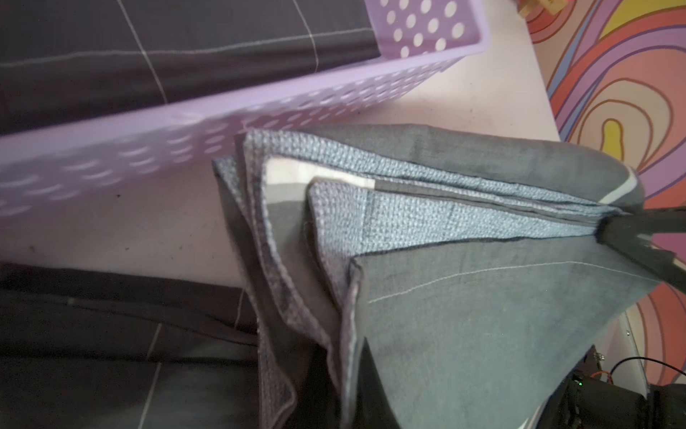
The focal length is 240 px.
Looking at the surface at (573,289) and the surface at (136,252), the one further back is the surface at (573,289).
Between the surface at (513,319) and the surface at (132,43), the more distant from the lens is the surface at (513,319).
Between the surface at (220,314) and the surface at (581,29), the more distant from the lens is the surface at (581,29).
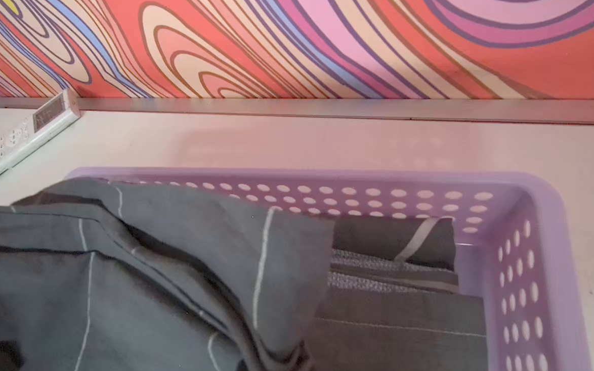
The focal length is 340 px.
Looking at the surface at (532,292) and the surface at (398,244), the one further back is the surface at (398,244).
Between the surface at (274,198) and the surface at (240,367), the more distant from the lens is the surface at (274,198).
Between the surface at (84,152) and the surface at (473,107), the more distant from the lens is the surface at (84,152).
